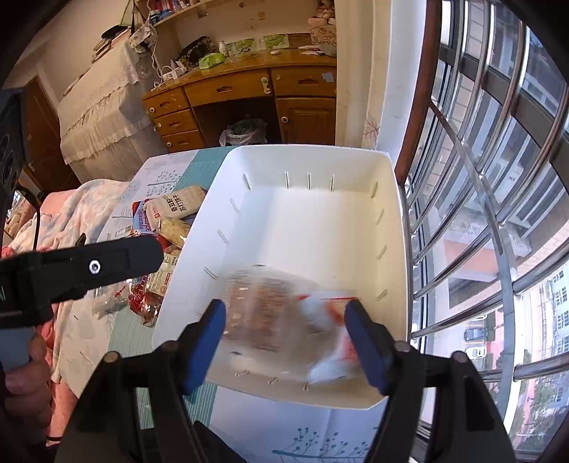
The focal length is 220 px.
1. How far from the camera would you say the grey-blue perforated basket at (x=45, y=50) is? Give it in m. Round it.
I don't see a grey-blue perforated basket.
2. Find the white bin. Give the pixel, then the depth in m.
(x=400, y=228), 0.21m
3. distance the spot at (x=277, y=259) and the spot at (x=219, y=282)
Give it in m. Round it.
About 0.09m.
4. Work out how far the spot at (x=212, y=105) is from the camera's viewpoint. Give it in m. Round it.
About 1.10m.
